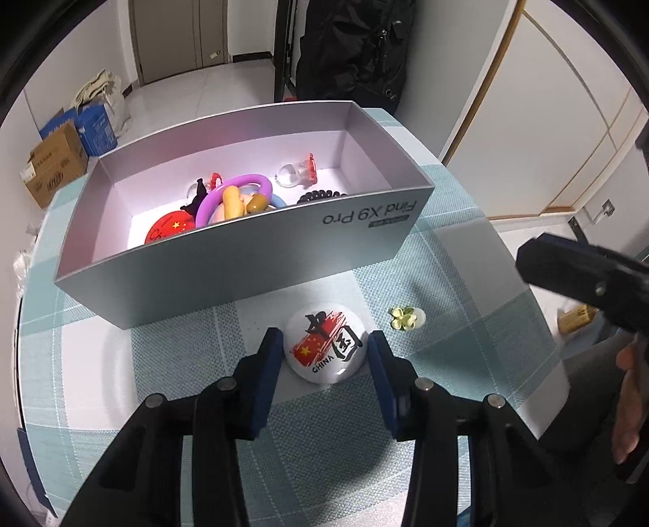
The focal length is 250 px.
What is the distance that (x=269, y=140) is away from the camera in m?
0.15

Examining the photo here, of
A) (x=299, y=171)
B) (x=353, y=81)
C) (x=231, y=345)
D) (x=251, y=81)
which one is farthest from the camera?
(x=251, y=81)

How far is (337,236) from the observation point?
0.366ft

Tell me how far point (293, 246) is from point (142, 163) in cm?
12.5

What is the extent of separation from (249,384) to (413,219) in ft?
0.35

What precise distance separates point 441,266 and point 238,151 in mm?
161

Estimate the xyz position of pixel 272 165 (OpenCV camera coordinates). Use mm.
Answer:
(-38, -83, 171)

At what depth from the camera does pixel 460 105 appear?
0.27 meters

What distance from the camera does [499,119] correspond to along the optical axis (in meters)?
0.29

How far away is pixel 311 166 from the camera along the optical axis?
162 millimetres

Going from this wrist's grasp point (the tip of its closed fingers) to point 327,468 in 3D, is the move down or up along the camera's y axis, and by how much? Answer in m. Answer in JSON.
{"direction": "down", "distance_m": 0.058}

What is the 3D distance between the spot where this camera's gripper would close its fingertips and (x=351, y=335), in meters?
0.02

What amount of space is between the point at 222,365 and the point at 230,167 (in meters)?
0.13

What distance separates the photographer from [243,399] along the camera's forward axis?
7.2 cm

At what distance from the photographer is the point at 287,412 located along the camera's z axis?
10.8cm

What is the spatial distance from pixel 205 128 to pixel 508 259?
0.25m

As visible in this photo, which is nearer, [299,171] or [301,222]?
[301,222]

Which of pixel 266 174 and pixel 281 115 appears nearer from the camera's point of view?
pixel 281 115

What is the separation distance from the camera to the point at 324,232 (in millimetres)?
105

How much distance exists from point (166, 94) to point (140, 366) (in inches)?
77.39

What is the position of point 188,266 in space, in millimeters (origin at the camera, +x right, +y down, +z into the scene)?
(-55, -4, 92)

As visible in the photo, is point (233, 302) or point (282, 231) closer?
point (282, 231)

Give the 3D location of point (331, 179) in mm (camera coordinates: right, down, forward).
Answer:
(6, -76, 186)

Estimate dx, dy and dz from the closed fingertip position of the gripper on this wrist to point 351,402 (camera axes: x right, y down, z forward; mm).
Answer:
(14, 28, -18)

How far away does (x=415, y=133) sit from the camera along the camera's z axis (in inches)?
15.68

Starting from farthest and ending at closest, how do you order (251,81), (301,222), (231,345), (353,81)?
(251,81) > (353,81) > (231,345) > (301,222)

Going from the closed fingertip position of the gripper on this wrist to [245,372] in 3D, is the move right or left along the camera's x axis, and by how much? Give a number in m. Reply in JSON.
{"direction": "left", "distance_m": 0.029}
